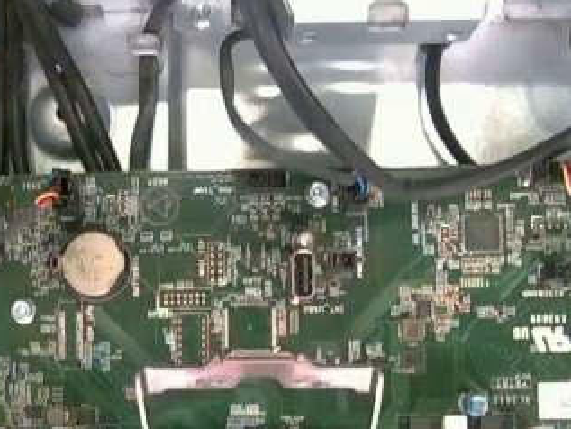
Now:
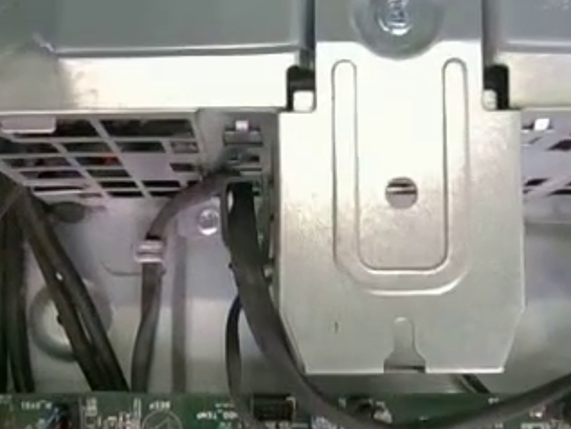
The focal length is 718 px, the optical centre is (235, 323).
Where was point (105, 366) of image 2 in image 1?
[104, 160]
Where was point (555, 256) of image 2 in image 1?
[541, 46]
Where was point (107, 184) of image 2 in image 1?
out of view
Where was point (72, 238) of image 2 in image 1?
[72, 41]
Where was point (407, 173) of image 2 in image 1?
out of view
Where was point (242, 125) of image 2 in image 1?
out of view
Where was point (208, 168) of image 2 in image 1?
out of view
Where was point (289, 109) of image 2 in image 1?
out of view
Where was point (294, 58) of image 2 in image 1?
out of view
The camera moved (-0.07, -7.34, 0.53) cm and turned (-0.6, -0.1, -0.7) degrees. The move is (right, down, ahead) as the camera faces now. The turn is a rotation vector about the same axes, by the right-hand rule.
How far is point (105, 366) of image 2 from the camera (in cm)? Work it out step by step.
Same point in image 1: (104, 160)
Lens distortion: small
Corrected for the turn = (104, 160) rotated by (0.6, 0.1, 0.7) degrees = (107, 151)
Shift in y = 151 - 366 = -215 px
Pixels from centre = 151 - 323 = -172 px
Depth = (focal length × move down - pixels from centre × move ahead) / shift = (718 × (-7.34) - (-172) × 0.53) / (-215) = (-5270.12 - (-91.16)) / (-215) = -5178.96 / (-215) = 24.1 cm
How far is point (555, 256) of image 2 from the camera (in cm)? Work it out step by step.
Same point in image 1: (541, 46)
Lens distortion: small
Corrected for the turn = (541, 46) rotated by (0.6, 0.1, 0.7) degrees = (547, 41)
Shift in y = 41 - 256 = -215 px
Pixels from centre = 41 - 323 = -282 px
Depth = (focal length × move down - pixels from centre × move ahead) / shift = (718 × (-7.34) - (-282) × 0.53) / (-215) = (-5270.12 - (-149.46)) / (-215) = -5120.66 / (-215) = 23.8 cm
